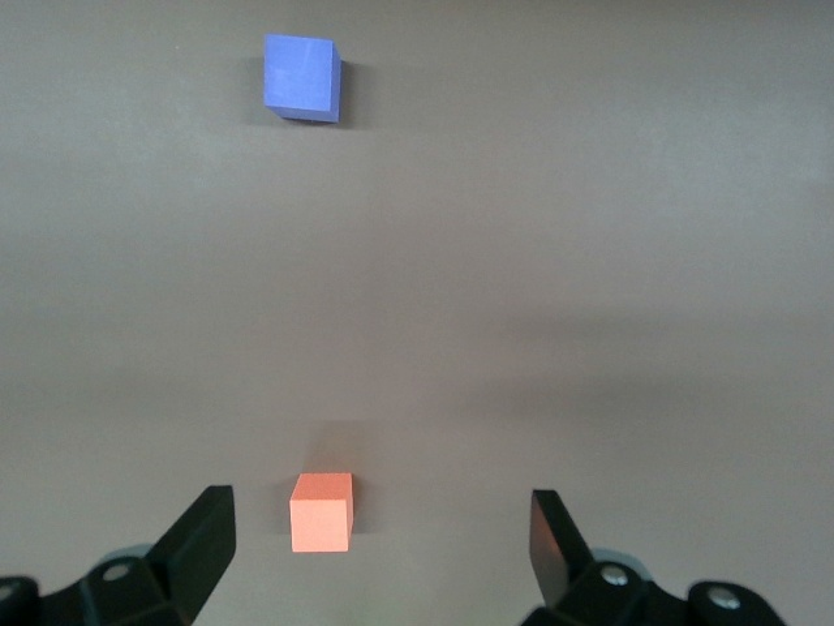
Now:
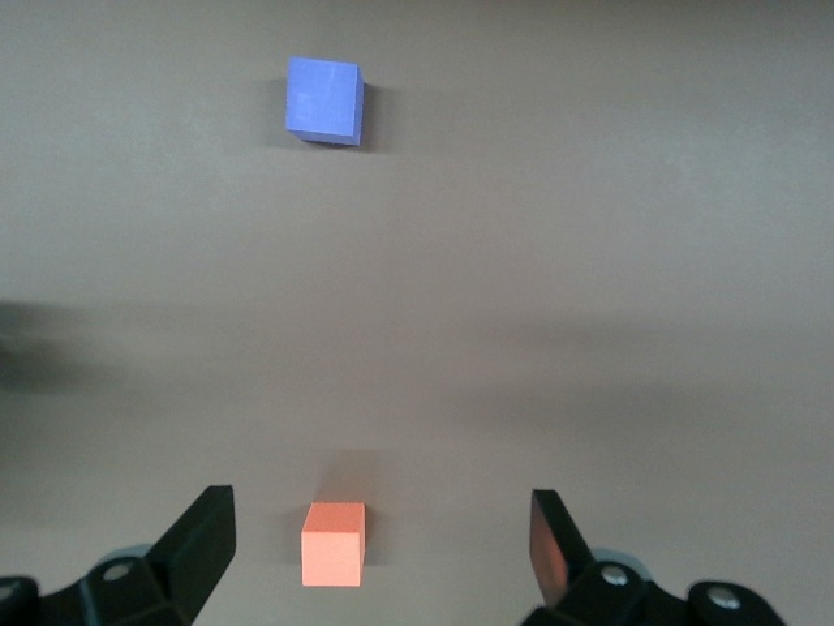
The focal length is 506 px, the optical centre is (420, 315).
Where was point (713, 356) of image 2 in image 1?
[687, 324]
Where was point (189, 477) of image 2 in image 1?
[180, 452]
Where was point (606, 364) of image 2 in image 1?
[583, 333]
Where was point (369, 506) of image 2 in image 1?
[356, 476]
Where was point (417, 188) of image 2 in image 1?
[396, 163]
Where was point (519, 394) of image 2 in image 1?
[499, 364]
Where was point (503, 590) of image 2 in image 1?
[488, 555]
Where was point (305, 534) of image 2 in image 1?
[294, 501]
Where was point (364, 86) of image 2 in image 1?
[341, 63]
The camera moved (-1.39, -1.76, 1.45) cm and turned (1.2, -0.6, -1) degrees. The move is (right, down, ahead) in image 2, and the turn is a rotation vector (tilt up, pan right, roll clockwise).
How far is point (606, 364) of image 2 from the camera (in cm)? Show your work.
In image 1: (583, 333)
Lens distortion: small
Without the rotation = (583, 333) rotated by (-1.2, 0.6, 1) degrees = (589, 347)
Shift in x = 589 - 606 = -17 px
Pixels from centre = 589 - 420 = 169 px
Depth = (focal length * move right - pixels from centre * move ahead) / shift = (506 * (-1.39) - 169 * 1.45) / (-17) = (-703.34 - 245.05) / (-17) = -948.39 / (-17) = 55.8 cm
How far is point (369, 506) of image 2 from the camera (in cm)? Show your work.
In image 1: (356, 476)
Lens distortion: small
Without the rotation = (356, 476) rotated by (-1.2, 0.6, 1) degrees = (358, 486)
Shift in y = 486 - 506 = -20 px
Pixels from centre = 486 - 315 = 171 px
Depth = (focal length * move down - pixels from centre * move ahead) / shift = (506 * (-1.76) - 171 * 1.45) / (-20) = (-890.56 - 247.95) / (-20) = -1138.51 / (-20) = 56.9 cm
